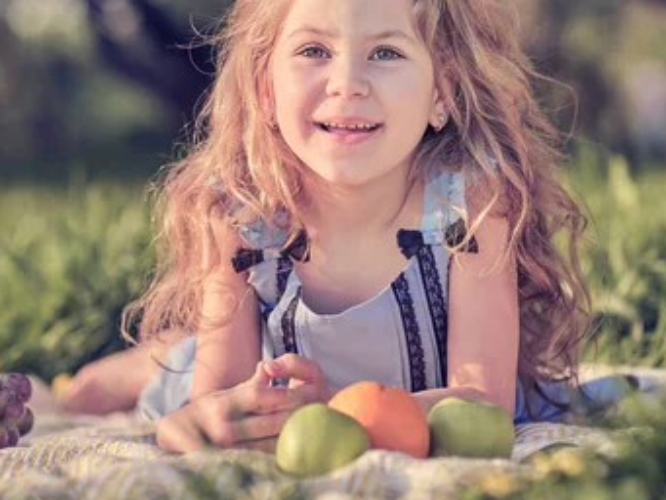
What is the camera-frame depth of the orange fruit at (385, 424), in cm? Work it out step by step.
Edge pixels: (352, 383), (427, 456)
True size across the line of sight: about 18.7 cm
Apparent size = sqrt((427 - 352)^2 + (456 - 383)^2) = 105 px
Focal length: about 1350 px
Depth = focal length * true size / apparent size = 1350 * 18.7 / 105 = 240.4 cm
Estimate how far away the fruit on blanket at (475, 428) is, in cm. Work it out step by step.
Edge pixels: (428, 426), (515, 426)
True size across the line of sight: about 15.9 cm
Apparent size = 515 - 428 = 87 px
Depth = focal length * true size / apparent size = 1350 * 15.9 / 87 = 246.7 cm
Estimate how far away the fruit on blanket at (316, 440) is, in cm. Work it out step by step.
Edge pixels: (275, 442), (369, 442)
True size across the line of sight: about 16.0 cm
Apparent size = 369 - 275 = 94 px
Depth = focal length * true size / apparent size = 1350 * 16.0 / 94 = 229.8 cm
